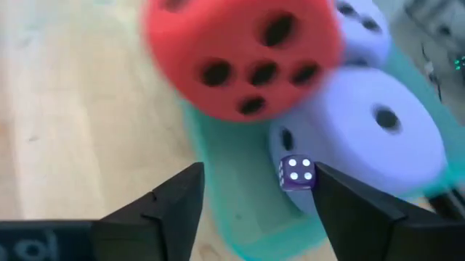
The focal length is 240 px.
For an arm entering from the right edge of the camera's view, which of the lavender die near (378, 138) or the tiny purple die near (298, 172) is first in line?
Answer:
the lavender die
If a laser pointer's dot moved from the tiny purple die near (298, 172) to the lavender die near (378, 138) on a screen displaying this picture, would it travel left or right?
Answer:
right
